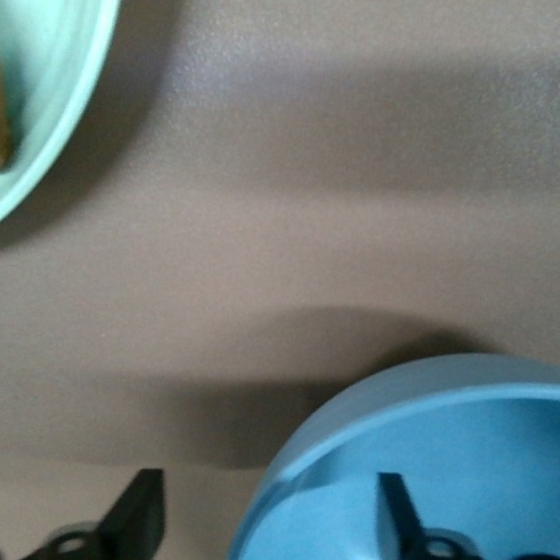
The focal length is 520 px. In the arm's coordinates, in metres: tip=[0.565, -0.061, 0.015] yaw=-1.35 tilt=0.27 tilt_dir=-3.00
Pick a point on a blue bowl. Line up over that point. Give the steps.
Blue bowl: pixel (524, 456)
Going straight down, the gripper lands at: (269, 511)
Gap right in the picture ≈ 0.087 m
Gap up in the picture ≈ 0.007 m
Picture right, in the arm's axes = (cos(yaw), sin(yaw)) = (cos(-1.35), sin(-1.35)) = (0.219, -0.976)
Picture up, in the arm's axes = (-sin(yaw), cos(yaw)) = (0.976, 0.219)
Move = gap right × picture right + gap up × picture up = 0.087 × (0.219, -0.976) + 0.007 × (0.976, 0.219) = (0.026, -0.083) m
Target = tip + move = (0.565, -0.061) + (0.026, -0.083) = (0.591, -0.144) m
Length of the move = √(0.026² + (-0.083)²) = 0.087 m
Already lined up (within 0.02 m)? 0.087 ≥ 0.02, so no
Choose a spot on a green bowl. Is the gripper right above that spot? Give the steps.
Green bowl: pixel (53, 37)
Going straight down, the gripper lands at: (269, 511)
Gap right in the picture ≈ -0.050 m
Gap up in the picture ≈ 0.137 m
Picture right, in the arm's axes = (cos(yaw), sin(yaw)) = (cos(-1.35), sin(-1.35)) = (0.219, -0.976)
Picture up, in the arm's axes = (-sin(yaw), cos(yaw)) = (0.976, 0.219)
Move = gap right × picture right + gap up × picture up = -0.050 × (0.219, -0.976) + 0.137 × (0.976, 0.219) = (0.123, 0.079) m
Target = tip + move = (0.565, -0.061) + (0.123, 0.079) = (0.688, 0.018) m
Length of the move = √(0.123² + 0.079²) = 0.146 m
Lined up (within 0.02 m)? 0.146 ≥ 0.02, so no
